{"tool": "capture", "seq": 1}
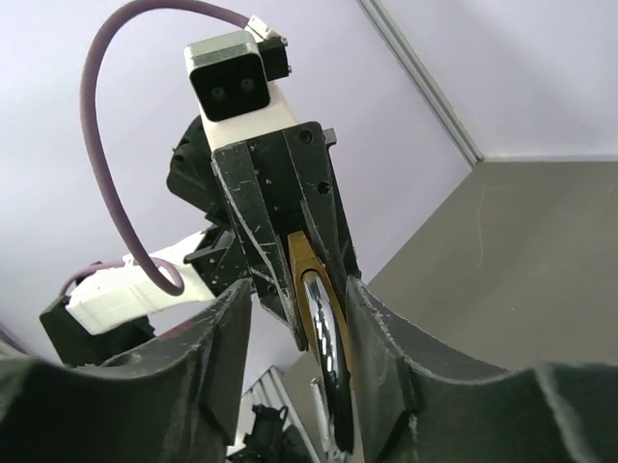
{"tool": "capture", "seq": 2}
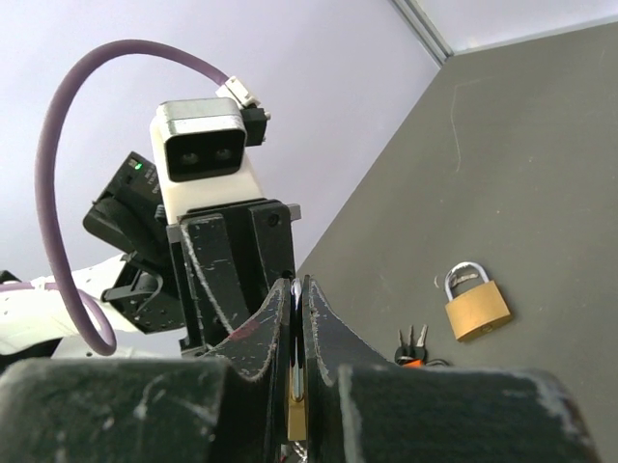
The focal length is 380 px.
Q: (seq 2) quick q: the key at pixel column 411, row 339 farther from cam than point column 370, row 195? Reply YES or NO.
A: NO
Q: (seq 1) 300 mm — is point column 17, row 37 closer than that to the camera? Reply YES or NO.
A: NO
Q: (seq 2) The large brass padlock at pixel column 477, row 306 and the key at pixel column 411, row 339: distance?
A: As the crow flies, the large brass padlock at pixel column 477, row 306 to the key at pixel column 411, row 339 is 102 mm.
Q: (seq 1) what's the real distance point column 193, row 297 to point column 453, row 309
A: Measured point to point, point column 193, row 297 and point column 453, row 309 are 461 mm apart.
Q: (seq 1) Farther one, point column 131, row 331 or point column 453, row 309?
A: Of the two, point column 131, row 331 and point column 453, row 309, the farther is point column 453, row 309.
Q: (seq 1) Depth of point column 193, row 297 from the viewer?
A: The depth of point column 193, row 297 is 374 mm.
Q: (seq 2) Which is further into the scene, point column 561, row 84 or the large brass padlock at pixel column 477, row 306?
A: Comparing the large brass padlock at pixel column 477, row 306 and point column 561, row 84, the more distant object is point column 561, row 84.
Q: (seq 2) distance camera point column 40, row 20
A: Relative to the camera, point column 40, row 20 sits at a depth of 578 mm.
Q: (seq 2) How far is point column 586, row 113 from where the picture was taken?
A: Point column 586, row 113 lies at roughly 484 mm from the camera.
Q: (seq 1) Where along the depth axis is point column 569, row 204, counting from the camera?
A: Judging by eye, point column 569, row 204 is 640 mm from the camera.
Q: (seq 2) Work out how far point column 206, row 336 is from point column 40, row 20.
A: The 3D distance between point column 206, row 336 and point column 40, row 20 comes to 641 mm.
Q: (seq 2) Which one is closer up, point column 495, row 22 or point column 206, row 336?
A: Of the two, point column 495, row 22 and point column 206, row 336, the one nearest the camera is point column 206, row 336.
